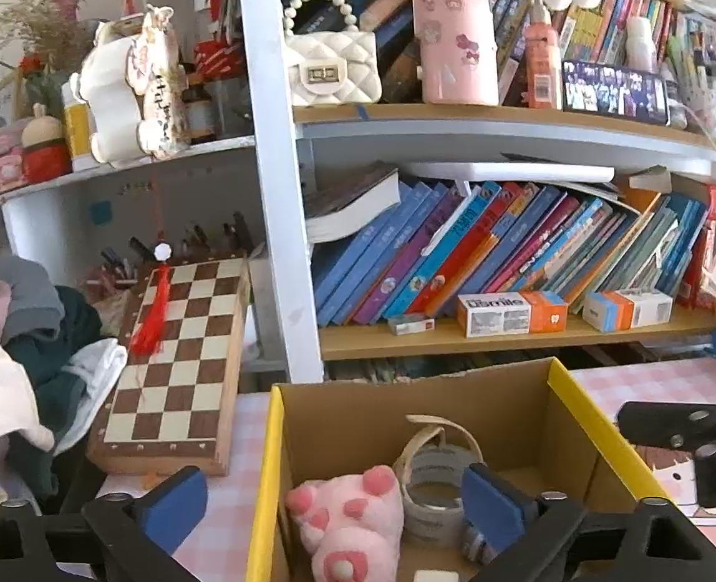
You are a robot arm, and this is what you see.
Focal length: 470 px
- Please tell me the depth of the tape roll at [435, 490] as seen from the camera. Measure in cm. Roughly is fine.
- 38 cm
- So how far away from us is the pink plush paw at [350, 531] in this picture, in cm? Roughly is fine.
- 27 cm
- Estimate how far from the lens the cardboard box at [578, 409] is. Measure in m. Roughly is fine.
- 0.32 m
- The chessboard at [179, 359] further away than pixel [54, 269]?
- no
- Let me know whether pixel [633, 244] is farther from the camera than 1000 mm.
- no
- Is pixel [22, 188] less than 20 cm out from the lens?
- no
